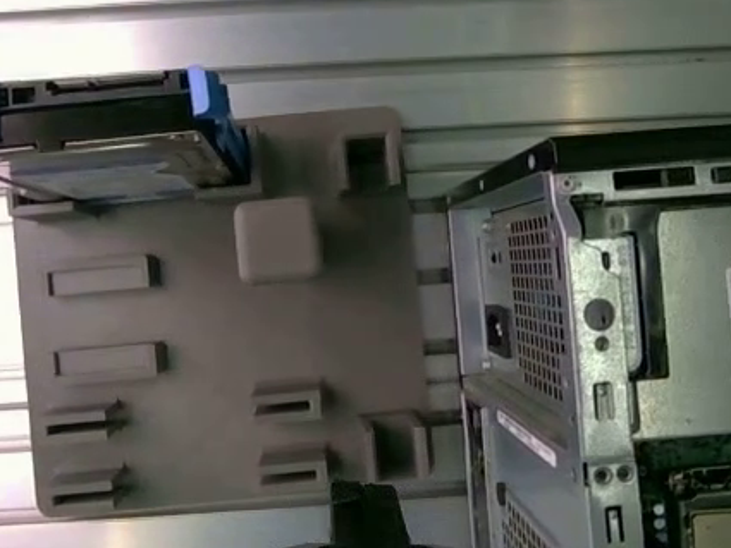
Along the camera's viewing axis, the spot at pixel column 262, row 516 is 38 centimetres out.
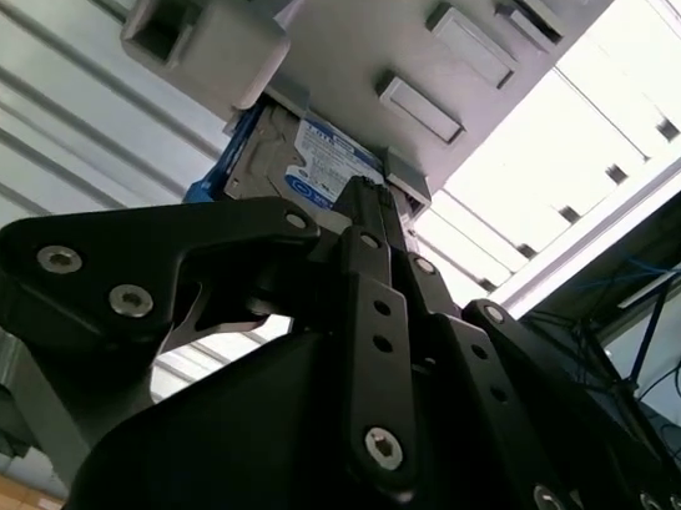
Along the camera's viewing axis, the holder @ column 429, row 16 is 28 centimetres out.
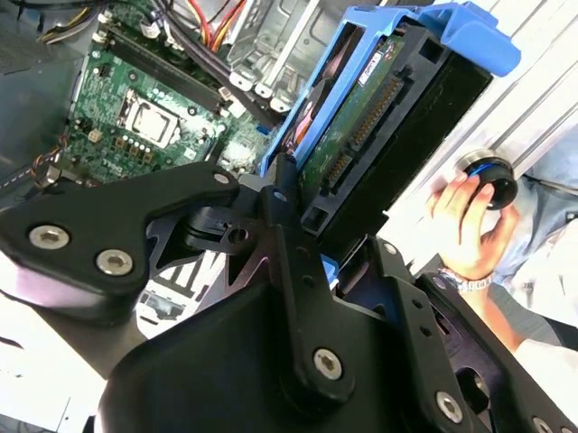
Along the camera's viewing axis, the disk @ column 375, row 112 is 11 centimetres out.
